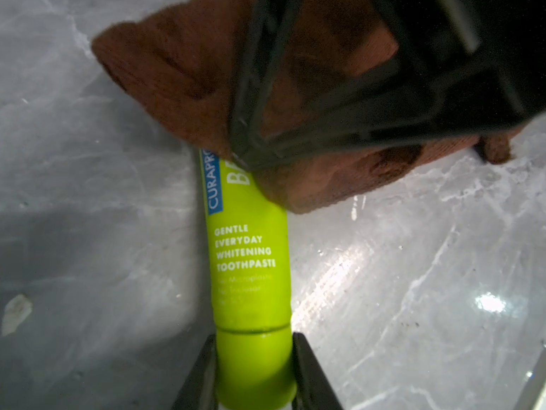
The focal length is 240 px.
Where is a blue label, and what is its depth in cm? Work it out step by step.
Pixel: (211, 161)
Edge pixels: (209, 152), (215, 213)
Span in pixels = √((215 − 209)² + (213 − 152)²) = 61 px
Physical span ≈ 2.3 cm
Distance from the camera = focal length × physical span ÷ span in pixels = 240 × 2.3 ÷ 61 = 9.0 cm
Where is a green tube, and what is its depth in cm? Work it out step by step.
Pixel: (246, 222)
Edge pixels: (211, 284), (290, 278)
Span in pixels = √((290 − 211)² + (284 − 278)²) = 79 px
Physical span ≈ 3.0 cm
Distance from the camera = focal length × physical span ÷ span in pixels = 240 × 3.0 ÷ 79 = 9.1 cm
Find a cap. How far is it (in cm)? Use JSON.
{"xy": [256, 376], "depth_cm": 8.1}
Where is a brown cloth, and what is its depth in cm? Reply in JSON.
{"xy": [168, 57], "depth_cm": 9.3}
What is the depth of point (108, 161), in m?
0.101
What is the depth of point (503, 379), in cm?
12.0
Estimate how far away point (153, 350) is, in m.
0.093
